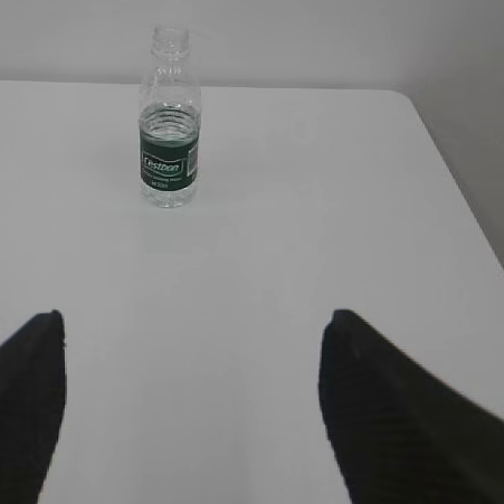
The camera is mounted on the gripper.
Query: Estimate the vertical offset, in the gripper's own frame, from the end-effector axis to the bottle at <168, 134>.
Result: Down 0.066 m
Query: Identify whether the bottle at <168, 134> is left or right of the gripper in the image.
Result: Left
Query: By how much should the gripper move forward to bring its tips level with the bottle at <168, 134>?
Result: 0.387 m
